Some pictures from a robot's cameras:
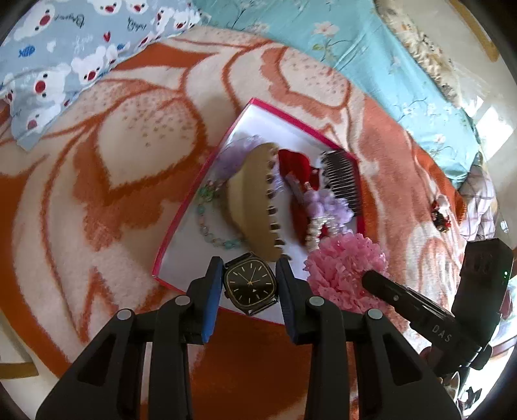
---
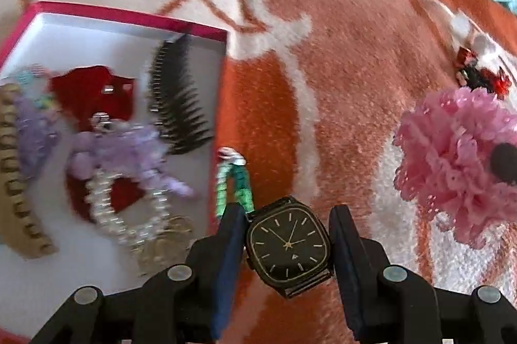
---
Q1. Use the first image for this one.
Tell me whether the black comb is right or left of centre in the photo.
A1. Right.

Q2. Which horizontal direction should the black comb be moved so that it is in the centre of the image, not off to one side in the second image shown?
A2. Right.

